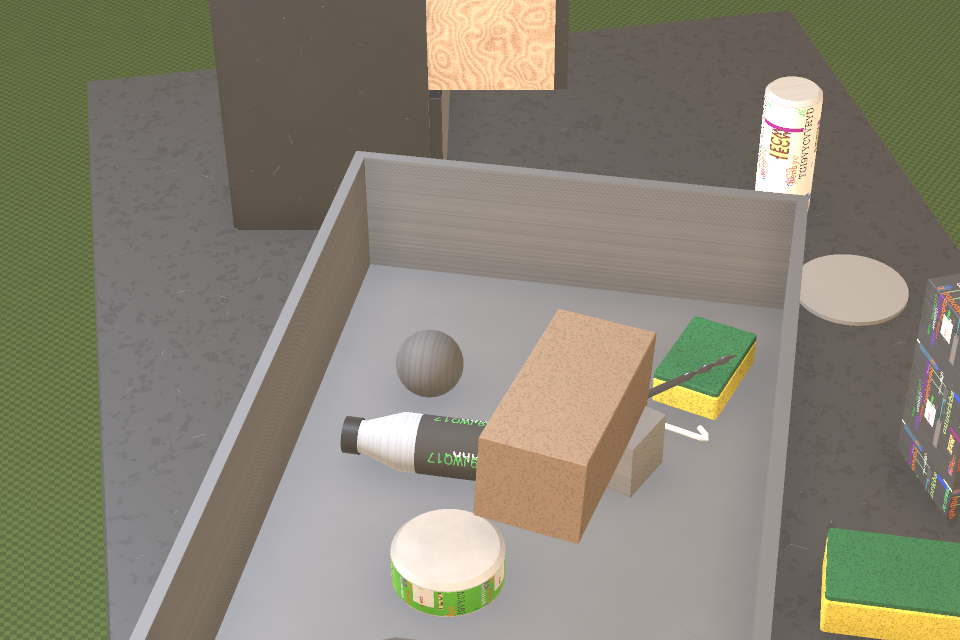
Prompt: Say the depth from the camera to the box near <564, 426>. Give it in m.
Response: 1.3

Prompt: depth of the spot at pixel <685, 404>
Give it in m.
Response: 1.5

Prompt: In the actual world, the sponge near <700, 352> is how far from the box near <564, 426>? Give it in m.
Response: 0.3

